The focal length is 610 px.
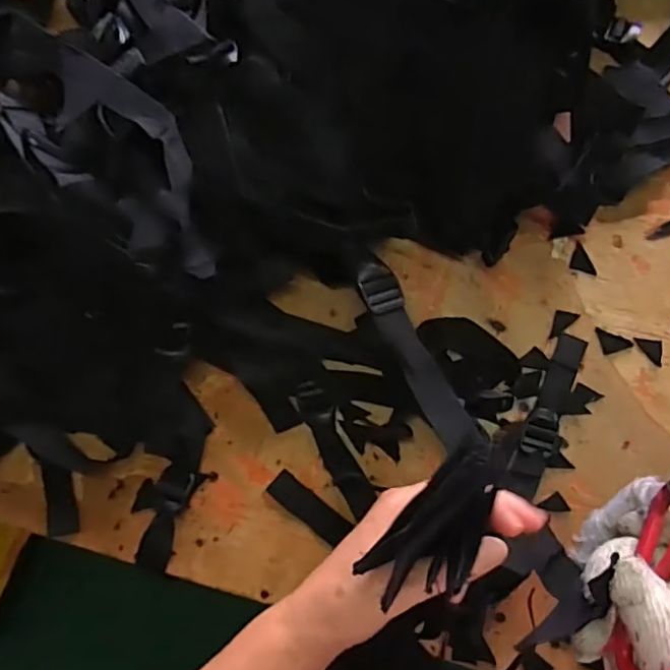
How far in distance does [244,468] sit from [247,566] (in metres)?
0.085

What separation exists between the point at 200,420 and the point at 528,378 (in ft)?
0.927

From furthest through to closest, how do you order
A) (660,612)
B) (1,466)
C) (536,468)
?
(1,466), (536,468), (660,612)

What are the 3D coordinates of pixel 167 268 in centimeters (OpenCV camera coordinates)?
(-11.9, -4.4, 49.8)

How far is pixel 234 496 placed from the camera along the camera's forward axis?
1.772 feet

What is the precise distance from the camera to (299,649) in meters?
0.314

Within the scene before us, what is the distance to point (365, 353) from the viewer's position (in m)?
0.532

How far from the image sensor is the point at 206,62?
0.506 m

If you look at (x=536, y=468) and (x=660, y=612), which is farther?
(x=536, y=468)

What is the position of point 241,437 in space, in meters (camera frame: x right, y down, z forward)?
(-0.077, 0.094, 0.548)

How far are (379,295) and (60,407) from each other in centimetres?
30.3

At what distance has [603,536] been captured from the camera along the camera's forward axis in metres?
0.325

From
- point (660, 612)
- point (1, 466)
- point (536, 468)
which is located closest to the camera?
point (660, 612)

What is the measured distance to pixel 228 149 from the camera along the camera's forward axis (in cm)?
50.6

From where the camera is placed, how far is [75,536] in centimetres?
56.5

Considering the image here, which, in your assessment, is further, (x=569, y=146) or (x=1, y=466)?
(x=1, y=466)

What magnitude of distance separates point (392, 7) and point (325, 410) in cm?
30.4

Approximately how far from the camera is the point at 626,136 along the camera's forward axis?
49.2cm

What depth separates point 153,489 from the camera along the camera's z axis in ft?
1.797

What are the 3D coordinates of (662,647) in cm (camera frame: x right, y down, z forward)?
(15.8, 15.1, 25.3)

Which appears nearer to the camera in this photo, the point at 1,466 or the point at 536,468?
the point at 536,468

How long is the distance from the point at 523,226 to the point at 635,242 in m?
0.100

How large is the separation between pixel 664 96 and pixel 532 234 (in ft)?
0.540
